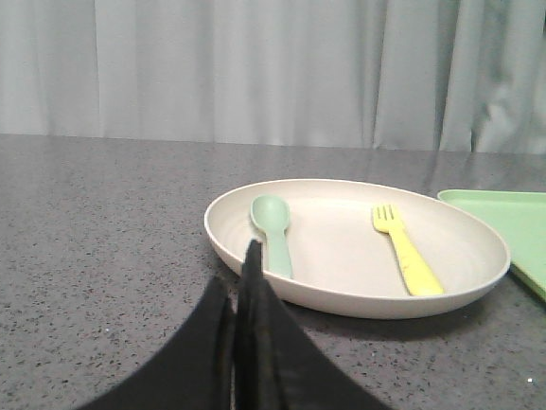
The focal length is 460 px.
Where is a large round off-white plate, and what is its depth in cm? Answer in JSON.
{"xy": [225, 234], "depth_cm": 37.5}
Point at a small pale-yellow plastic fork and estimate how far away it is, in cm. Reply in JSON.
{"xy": [406, 248], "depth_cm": 35.9}
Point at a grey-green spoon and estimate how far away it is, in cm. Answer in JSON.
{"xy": [272, 230], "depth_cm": 38.3}
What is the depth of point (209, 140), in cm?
75.3
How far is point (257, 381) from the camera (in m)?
0.08
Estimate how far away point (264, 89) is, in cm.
72.4
